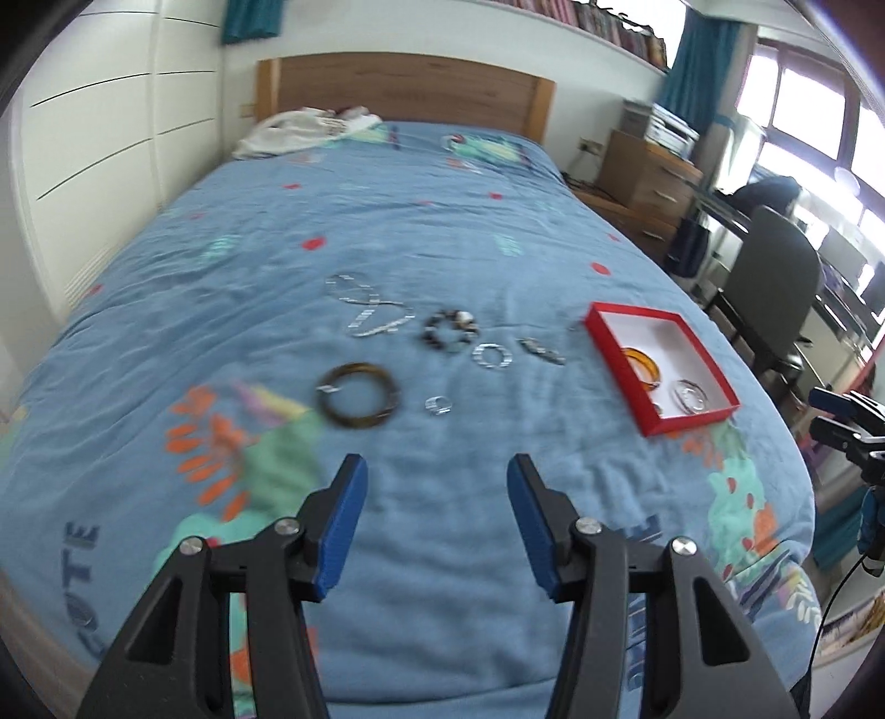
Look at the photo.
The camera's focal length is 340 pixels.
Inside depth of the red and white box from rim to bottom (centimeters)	3.0
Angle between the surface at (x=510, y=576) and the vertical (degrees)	90
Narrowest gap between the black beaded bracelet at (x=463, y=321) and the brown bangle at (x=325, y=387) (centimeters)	6.7
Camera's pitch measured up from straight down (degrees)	44
